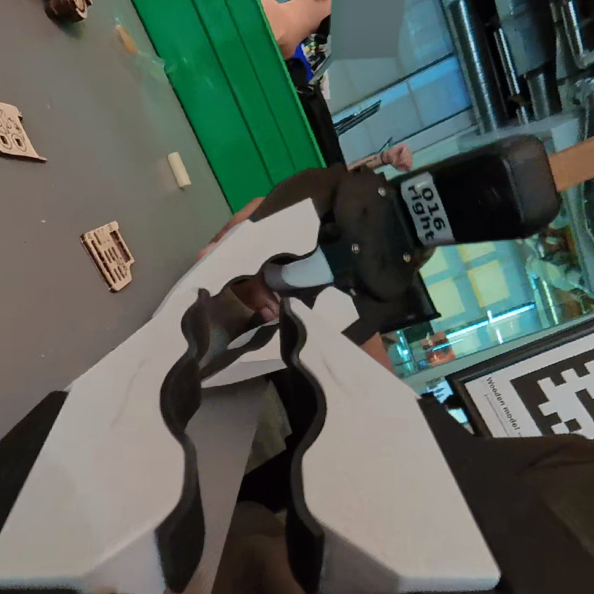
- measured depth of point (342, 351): 0.11 meters.
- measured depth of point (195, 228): 0.38 meters.
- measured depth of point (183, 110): 0.49 meters.
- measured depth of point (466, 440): 0.09 meters.
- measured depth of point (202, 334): 0.11 meters.
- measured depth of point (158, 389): 0.09 meters.
